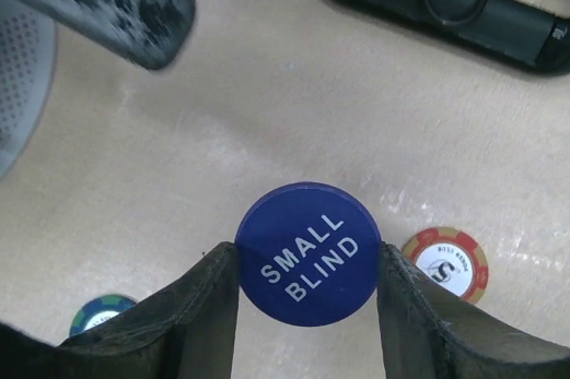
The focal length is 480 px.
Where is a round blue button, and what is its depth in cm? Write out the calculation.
Pixel: (309, 239)
Opposite edges: (307, 182), (307, 326)
Size in pixels = 326 - 182 = 144 px
Actual size ~ 4.7 cm
Depth = focal length * actual size / size in pixels = 480 * 4.7 / 144 = 15.7 cm
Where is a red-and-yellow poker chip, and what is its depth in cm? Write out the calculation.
Pixel: (444, 251)
Opposite edges: (418, 233), (486, 284)
Size in pixels = sqrt((486 - 418)**2 + (284 - 233)**2) = 85 px
Actual size ~ 3.8 cm
Depth = focal length * actual size / size in pixels = 480 * 3.8 / 85 = 21.5 cm
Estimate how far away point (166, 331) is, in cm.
7.7
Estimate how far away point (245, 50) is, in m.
0.23
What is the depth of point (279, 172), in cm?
22.2
